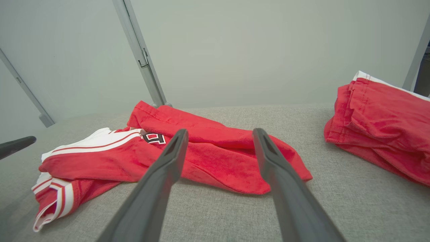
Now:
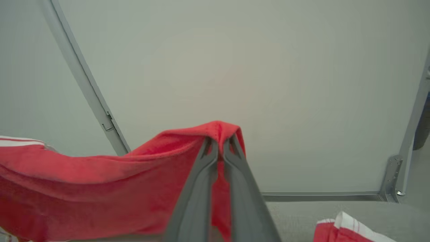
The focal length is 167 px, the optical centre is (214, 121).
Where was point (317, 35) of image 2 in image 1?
out of view
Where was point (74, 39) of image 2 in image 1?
out of view
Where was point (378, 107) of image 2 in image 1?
[394, 29]
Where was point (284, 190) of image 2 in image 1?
hidden
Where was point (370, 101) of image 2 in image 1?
[388, 24]
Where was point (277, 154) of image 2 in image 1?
[303, 80]
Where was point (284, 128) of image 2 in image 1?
[312, 54]
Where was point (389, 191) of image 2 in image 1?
hidden
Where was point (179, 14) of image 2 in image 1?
out of view
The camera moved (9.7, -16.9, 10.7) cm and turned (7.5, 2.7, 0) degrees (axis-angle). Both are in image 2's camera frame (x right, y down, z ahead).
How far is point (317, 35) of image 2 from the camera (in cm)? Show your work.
In image 1: out of view, so can't triangulate
Depth ≈ 35.7 cm
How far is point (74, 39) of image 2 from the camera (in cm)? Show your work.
In image 1: out of view, so can't triangulate
Depth ≈ 48.4 cm
